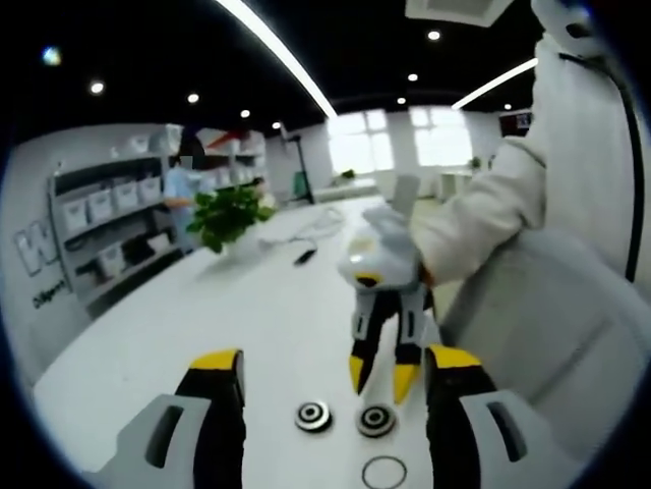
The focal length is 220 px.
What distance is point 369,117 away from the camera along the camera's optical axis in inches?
176.74

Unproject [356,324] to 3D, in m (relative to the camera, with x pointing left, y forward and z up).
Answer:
(-0.030, 0.248, -0.088)

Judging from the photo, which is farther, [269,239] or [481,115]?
[481,115]

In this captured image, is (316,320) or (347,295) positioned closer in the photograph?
(316,320)

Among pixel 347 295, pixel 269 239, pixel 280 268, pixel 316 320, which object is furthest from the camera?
pixel 269 239

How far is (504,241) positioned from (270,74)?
3.939 meters

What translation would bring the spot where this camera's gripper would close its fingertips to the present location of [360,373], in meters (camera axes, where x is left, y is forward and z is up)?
(-0.030, 0.101, -0.081)

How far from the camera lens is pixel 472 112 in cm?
376.1

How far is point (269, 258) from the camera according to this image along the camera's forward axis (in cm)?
79.1

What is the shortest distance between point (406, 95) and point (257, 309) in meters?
4.940

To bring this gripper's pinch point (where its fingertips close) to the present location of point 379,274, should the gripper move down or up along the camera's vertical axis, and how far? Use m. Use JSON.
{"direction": "up", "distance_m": 0.037}

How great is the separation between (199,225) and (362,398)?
74.8 cm

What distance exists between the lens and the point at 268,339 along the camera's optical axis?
361 mm

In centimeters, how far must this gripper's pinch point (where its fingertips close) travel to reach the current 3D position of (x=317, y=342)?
24.2

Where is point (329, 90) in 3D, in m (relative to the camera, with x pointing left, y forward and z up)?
(0.043, 3.538, 3.269)

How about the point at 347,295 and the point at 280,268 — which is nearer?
the point at 347,295

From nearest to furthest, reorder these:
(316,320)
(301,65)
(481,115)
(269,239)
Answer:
1. (316,320)
2. (269,239)
3. (301,65)
4. (481,115)

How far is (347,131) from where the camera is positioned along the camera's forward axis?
470.8 centimetres

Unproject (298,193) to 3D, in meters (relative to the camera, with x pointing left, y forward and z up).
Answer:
(0.325, 2.090, 0.574)

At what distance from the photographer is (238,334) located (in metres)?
0.381

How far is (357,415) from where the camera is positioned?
18.6 centimetres

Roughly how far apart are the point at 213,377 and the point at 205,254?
118.2cm

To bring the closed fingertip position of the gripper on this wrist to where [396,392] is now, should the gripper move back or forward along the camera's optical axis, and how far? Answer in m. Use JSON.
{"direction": "forward", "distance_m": 0.064}

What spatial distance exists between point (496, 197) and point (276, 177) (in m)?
5.369

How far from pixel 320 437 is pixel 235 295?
1.491 feet

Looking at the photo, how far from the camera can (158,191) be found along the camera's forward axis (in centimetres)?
168.0

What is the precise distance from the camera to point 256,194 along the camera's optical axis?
0.789 m
